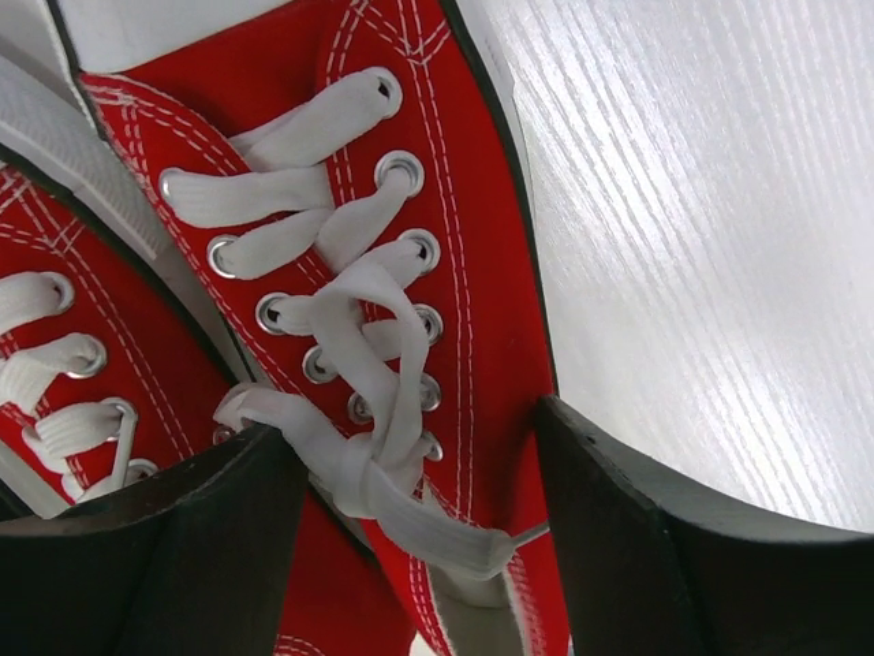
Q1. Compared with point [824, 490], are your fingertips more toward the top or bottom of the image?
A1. top

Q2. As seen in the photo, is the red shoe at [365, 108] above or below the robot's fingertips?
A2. above

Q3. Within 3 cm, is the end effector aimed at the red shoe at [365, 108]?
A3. no

